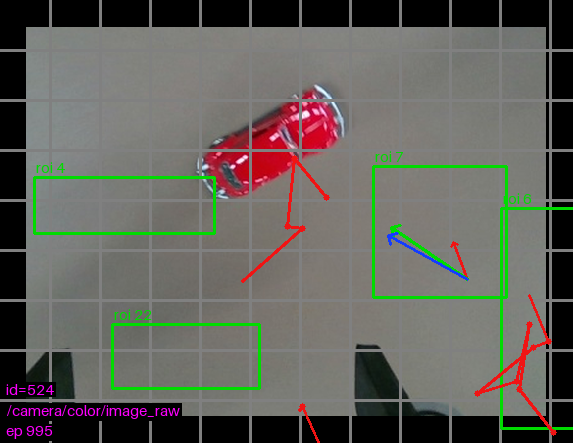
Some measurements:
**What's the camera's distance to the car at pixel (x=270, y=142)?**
approx. 0.345 m

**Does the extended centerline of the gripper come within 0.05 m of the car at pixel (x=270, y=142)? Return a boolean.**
false

